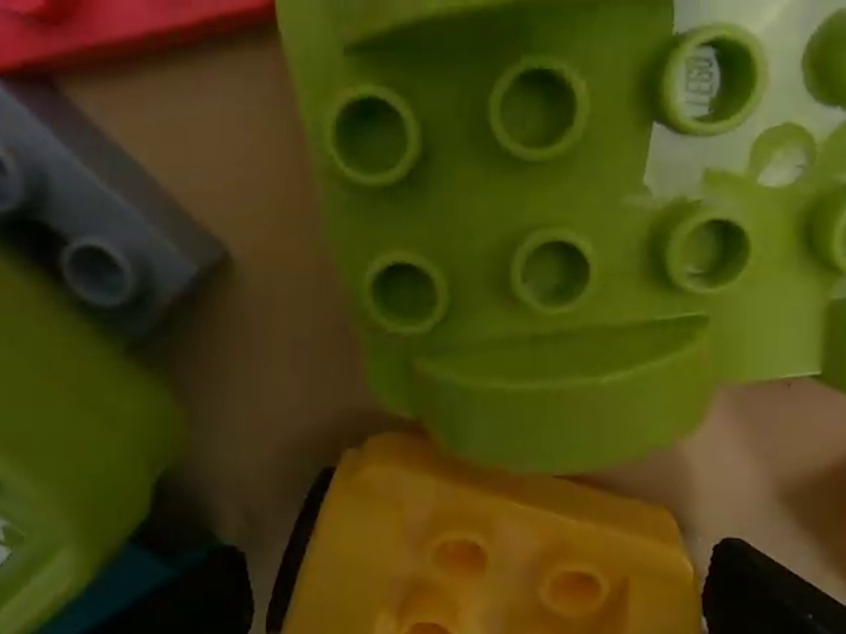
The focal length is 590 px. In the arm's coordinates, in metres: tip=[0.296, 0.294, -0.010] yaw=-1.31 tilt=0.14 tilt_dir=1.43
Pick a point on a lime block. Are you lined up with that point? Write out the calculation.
Lime block: pixel (75, 434)
Going straight down, the gripper lands at: (479, 576)
Error right in the picture ≈ -0.041 m
Error up in the picture ≈ 0.037 m
Picture right, in the arm's axes = (cos(yaw), sin(yaw)) = (cos(-1.31), sin(-1.31)) = (0.258, -0.966)
Picture up, in the arm's axes = (-sin(yaw), cos(yaw)) = (0.966, 0.258)
Move = error right × picture right + error up × picture up = -0.041 × (0.258, -0.966) + 0.037 × (0.966, 0.258) = (0.025, 0.049) m
New position = tip + move = (0.296, 0.294) + (0.025, 0.049) = (0.321, 0.343) m
Distance to move = √(0.025² + 0.049²) = 0.055 m
Lined up (within 0.02 m)? 0.055 ≥ 0.02, so no
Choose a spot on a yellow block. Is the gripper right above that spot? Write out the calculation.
Yellow block: pixel (635, 613)
Going straight down, the gripper lands at: (479, 576)
Error right in the picture ≈ 0.024 m
Error up in the picture ≈ 0.004 m
Picture right, in the arm's axes = (cos(yaw), sin(yaw)) = (cos(-1.31), sin(-1.31)) = (0.258, -0.966)
Picture up, in the arm's axes = (-sin(yaw), cos(yaw)) = (0.966, 0.258)
Move = error right × picture right + error up × picture up = 0.024 × (0.258, -0.966) + 0.004 × (0.966, 0.258) = (0.010, -0.022) m
New position = tip + move = (0.296, 0.294) + (0.010, -0.022) = (0.306, 0.272) m
Distance to move = √(0.010² + (-0.022)²) = 0.024 m
Lined up (within 0.02 m)? 0.024 ≥ 0.02, so no
